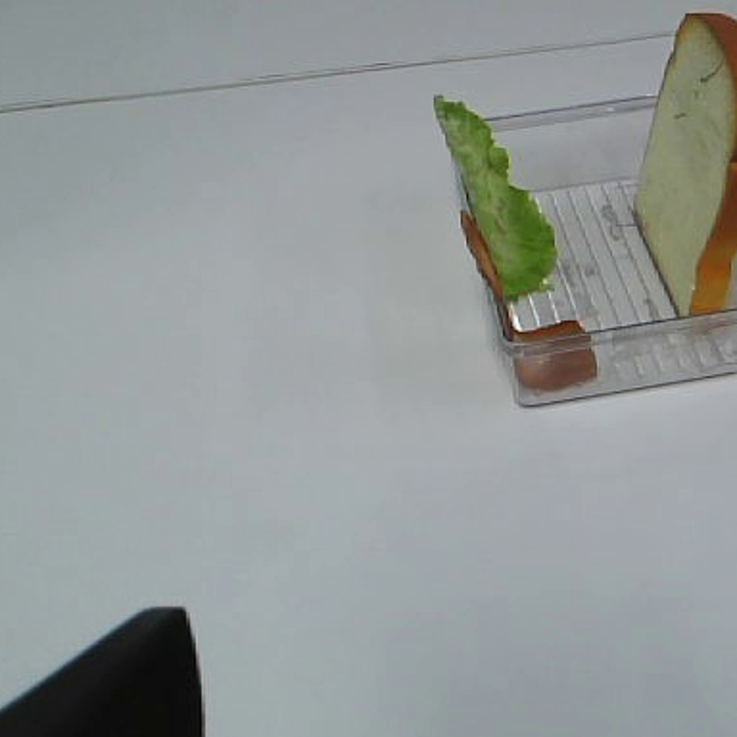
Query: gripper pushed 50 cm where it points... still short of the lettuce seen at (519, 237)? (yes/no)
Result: no
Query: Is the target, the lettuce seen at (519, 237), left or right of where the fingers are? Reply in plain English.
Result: In the photo, the lettuce seen at (519, 237) is found to the right of the gripper.
